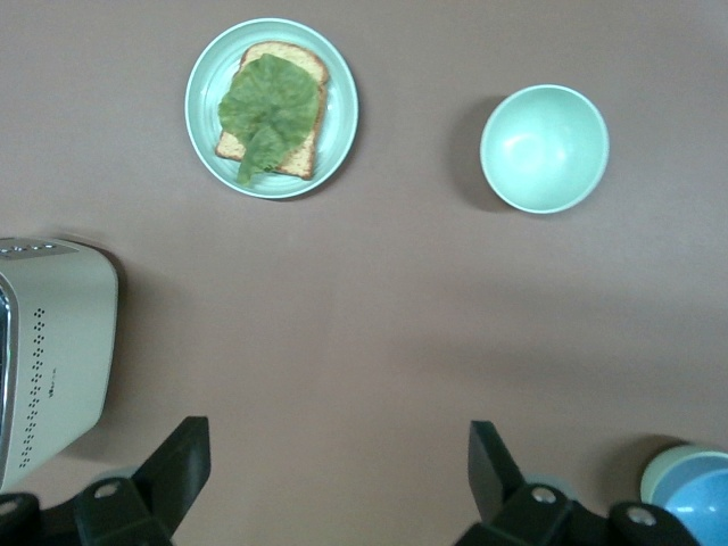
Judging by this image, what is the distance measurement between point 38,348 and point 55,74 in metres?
0.334

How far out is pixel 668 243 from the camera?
53.4 centimetres

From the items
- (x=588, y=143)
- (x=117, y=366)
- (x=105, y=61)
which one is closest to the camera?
(x=588, y=143)

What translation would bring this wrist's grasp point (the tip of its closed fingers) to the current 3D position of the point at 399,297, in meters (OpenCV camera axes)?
(0.051, -0.038, 0.388)

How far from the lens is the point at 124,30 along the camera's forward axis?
1.695ft

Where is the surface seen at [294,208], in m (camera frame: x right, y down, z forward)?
(-0.090, -0.085, 0.543)

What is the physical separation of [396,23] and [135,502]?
0.543m

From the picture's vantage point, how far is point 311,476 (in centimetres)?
59.0

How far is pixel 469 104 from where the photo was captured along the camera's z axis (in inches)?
20.43

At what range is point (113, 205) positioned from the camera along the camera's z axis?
54.7 cm

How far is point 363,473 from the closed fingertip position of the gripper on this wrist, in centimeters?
46.7

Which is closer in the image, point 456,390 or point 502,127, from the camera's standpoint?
point 502,127

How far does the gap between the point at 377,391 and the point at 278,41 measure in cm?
43.7

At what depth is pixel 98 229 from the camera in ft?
1.809

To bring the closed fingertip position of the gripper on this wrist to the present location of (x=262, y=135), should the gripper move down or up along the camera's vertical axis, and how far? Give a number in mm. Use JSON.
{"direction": "up", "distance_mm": 221}

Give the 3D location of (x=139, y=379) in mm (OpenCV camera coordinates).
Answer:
(-301, 134, 578)

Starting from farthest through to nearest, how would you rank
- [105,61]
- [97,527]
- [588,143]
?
[105,61] → [588,143] → [97,527]

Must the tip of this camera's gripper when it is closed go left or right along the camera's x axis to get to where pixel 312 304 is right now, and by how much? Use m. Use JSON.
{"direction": "left", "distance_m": 0.060}

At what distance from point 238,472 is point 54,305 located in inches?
12.39

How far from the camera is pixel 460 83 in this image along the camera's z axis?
51.6cm

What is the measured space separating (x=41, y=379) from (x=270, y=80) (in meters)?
0.393

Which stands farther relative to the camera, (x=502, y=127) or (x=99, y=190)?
(x=99, y=190)

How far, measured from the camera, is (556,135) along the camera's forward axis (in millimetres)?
507

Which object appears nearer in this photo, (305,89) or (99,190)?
(305,89)

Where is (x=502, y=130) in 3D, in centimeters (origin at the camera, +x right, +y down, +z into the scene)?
(15.4, -16.9, 50.3)

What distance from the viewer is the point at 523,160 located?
51.8 cm

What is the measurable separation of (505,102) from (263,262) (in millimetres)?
336
